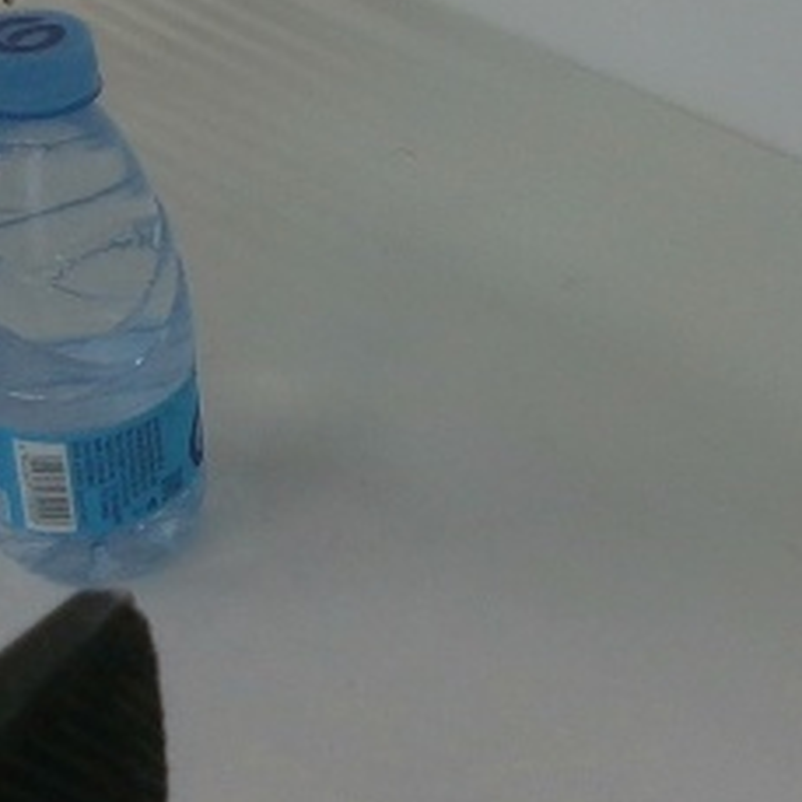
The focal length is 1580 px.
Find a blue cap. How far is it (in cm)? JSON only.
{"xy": [22, 50], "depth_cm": 38.8}
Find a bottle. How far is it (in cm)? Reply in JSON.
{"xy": [71, 355], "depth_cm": 42.1}
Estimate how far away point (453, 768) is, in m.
0.423
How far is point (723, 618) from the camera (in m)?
0.472
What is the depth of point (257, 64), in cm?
71.3
